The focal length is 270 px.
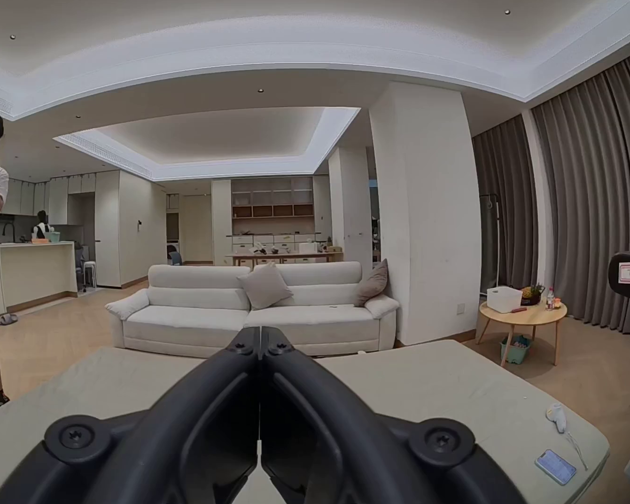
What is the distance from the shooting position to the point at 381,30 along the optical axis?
1.669 m

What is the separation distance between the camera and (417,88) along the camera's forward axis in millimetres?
2029

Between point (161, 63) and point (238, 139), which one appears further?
point (238, 139)

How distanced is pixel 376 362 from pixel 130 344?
213.8cm

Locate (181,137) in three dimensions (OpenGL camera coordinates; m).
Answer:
(-2.106, 1.820, -3.616)

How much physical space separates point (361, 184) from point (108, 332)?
4058 mm

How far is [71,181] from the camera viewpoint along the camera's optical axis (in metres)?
3.802

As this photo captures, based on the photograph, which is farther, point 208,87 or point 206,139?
point 206,139

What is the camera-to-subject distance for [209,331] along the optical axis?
6.866 ft

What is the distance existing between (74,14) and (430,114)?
9.926 feet

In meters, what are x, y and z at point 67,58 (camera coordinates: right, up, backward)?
(-2.066, 1.633, -1.136)

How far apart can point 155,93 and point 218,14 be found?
0.912 m

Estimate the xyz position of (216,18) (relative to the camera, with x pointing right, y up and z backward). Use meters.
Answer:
(-0.638, 1.698, -1.330)

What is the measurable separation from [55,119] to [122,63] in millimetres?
1113

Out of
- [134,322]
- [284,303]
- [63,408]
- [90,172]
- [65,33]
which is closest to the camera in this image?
[63,408]

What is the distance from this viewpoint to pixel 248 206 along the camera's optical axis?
5.414 metres

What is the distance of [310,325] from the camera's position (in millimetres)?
2206

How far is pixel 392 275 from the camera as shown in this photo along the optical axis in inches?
97.17

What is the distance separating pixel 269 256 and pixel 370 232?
1.628 m

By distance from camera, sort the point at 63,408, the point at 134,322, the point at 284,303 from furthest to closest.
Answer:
the point at 284,303, the point at 134,322, the point at 63,408

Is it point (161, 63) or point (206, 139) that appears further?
point (206, 139)

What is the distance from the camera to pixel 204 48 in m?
1.576

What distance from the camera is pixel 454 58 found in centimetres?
198.6
